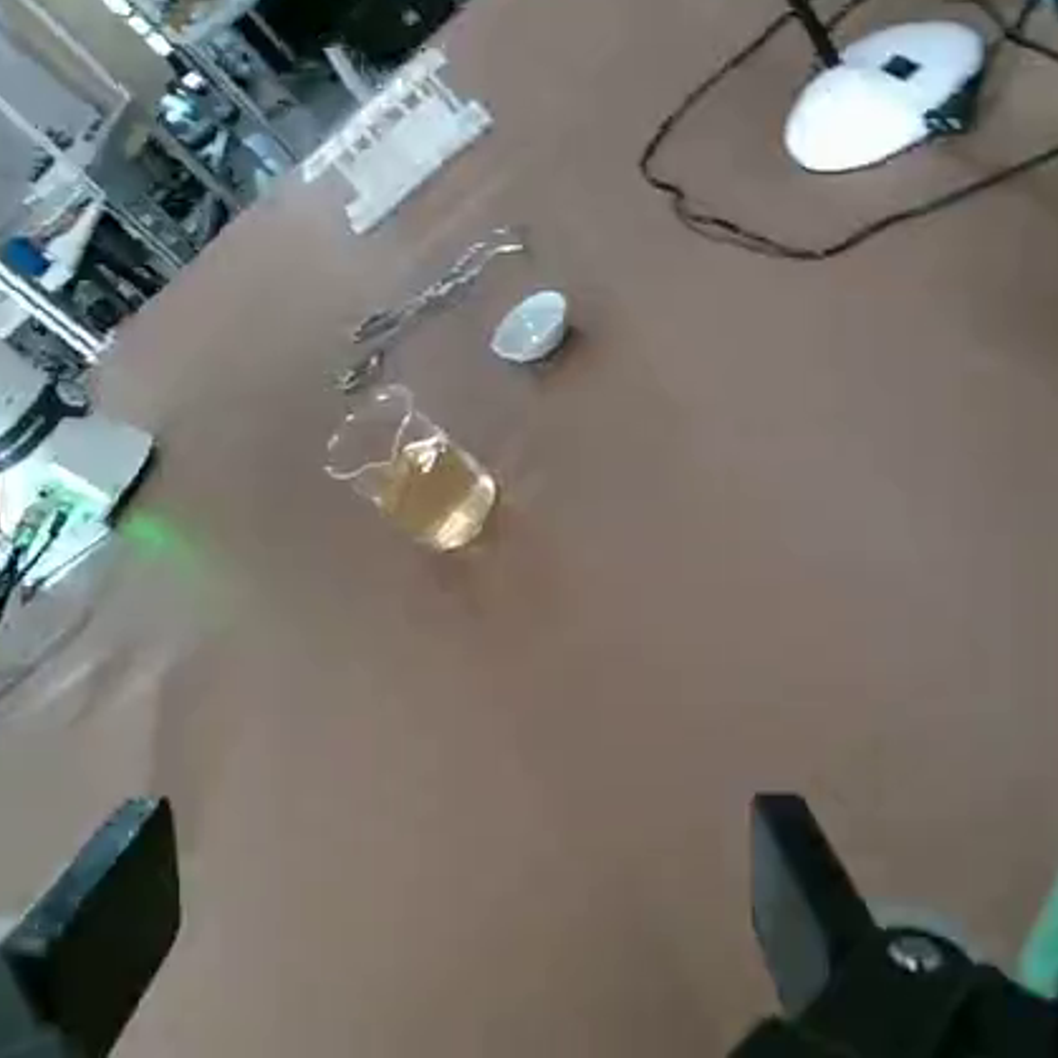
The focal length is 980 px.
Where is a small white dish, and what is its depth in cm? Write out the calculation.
Location: (531, 332)
Edges: (504, 359), (565, 299)
Size in pixels = √((565 - 504)² + (359 - 299)²) = 86 px
Physical size ≈ 6.6 cm
Depth = focal length · physical size / size in pixels = 980 · 6.6 / 86 = 75.2 cm
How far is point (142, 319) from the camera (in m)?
1.721
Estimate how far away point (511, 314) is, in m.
0.791
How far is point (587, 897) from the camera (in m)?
0.445
